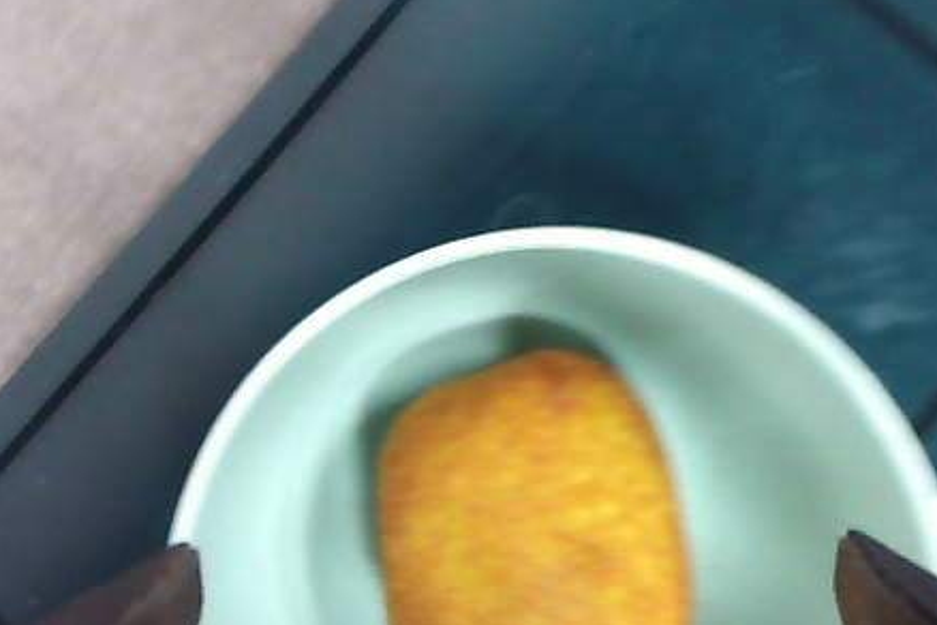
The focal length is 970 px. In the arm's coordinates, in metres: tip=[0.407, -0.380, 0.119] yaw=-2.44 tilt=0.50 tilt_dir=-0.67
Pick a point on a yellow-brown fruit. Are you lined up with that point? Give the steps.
Yellow-brown fruit: at (533, 555)
Spot straight below the gripper: (554, 540)
Offset right in the image ≈ -0.003 m
Offset up in the image ≈ -0.002 m
Image right, in the arm's axes = (cos(yaw), sin(yaw)) = (cos(-2.44), sin(-2.44)) = (-0.764, -0.645)
Image up, in the arm's axes = (-sin(yaw), cos(yaw)) = (0.645, -0.764)
Move = offset right × image right + offset up × image up = -0.003 × (-0.764, -0.645) + (-0.002) × (0.645, -0.764) = (0.001, 0.003) m
New position = tip + move = (0.407, -0.380) + (0.001, 0.003) = (0.408, -0.377) m
Distance to move = √(0.001² + 0.003²) = 0.003 m
Lined up (within 0.02 m)? 0.003 < 0.02, so yes
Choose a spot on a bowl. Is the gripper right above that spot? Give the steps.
Bowl: at (786, 459)
Spot straight below the gripper: (554, 540)
Offset right in the image ≈ 0.040 m
Offset up in the image ≈ 0.013 m
Image right, in the arm's axes = (cos(yaw), sin(yaw)) = (cos(-2.44), sin(-2.44)) = (-0.764, -0.645)
Image up, in the arm's axes = (-sin(yaw), cos(yaw)) = (0.645, -0.764)
Move = offset right × image right + offset up × image up = 0.040 × (-0.764, -0.645) + 0.013 × (0.645, -0.764) = (-0.022, -0.036) m
New position = tip + move = (0.407, -0.380) + (-0.022, -0.036) = (0.385, -0.416) m
Distance to move = √((-0.022)² + (-0.036)²) = 0.042 m
Lined up (within 0.02 m)? 0.042 ≥ 0.02, so no
